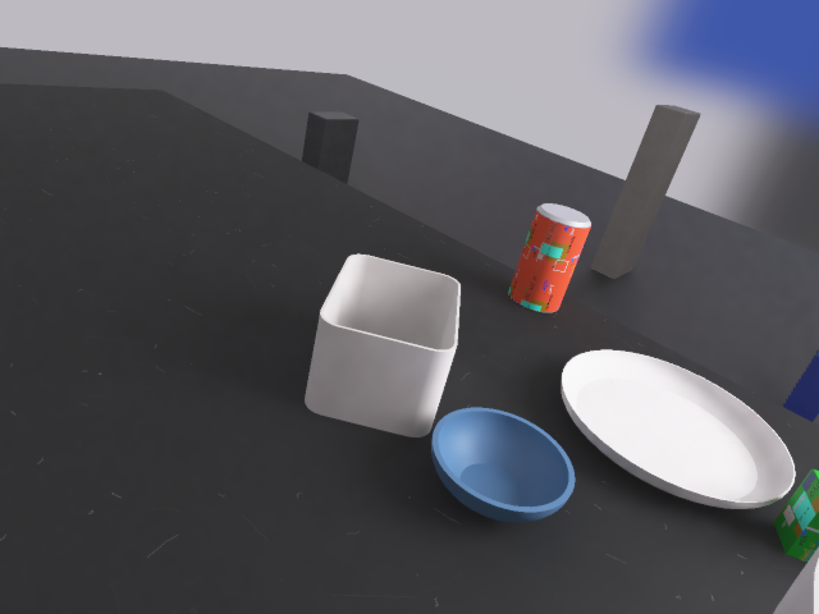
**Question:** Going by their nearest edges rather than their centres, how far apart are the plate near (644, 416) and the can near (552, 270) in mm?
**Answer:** 115

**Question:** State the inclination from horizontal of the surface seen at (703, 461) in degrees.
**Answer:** 0

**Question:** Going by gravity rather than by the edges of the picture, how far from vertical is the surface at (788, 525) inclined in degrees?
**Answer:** 0

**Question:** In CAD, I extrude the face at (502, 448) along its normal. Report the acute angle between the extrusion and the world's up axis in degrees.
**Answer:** 41

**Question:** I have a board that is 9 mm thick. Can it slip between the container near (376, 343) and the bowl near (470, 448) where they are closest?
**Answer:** yes

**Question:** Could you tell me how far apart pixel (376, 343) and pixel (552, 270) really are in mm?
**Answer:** 333

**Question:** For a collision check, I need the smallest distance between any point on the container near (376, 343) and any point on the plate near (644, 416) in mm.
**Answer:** 112

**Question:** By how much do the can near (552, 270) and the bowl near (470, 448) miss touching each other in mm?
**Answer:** 273

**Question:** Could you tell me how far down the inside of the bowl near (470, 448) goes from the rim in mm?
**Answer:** 32

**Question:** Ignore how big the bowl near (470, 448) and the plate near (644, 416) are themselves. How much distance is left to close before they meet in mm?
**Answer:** 51

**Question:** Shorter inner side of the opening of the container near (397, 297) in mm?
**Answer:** 103

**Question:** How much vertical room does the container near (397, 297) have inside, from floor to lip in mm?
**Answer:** 81

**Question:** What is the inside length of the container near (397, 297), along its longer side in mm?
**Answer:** 137

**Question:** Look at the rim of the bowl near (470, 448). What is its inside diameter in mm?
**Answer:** 97

